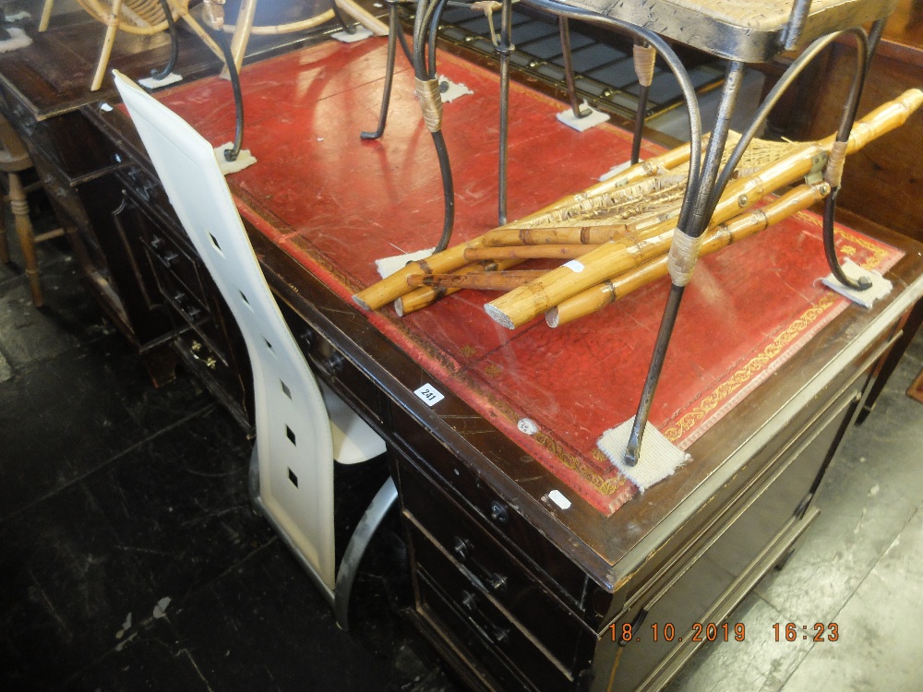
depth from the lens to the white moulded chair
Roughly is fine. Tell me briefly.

Somewhere near 1436 mm.

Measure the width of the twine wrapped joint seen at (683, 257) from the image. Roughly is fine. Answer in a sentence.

It measures about 26 mm.

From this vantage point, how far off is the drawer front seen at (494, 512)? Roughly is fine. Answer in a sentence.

The drawer front seen at (494, 512) sits about 1119 mm away.

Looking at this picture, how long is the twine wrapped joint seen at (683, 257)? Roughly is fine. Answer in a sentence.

I'd guess 47 mm.

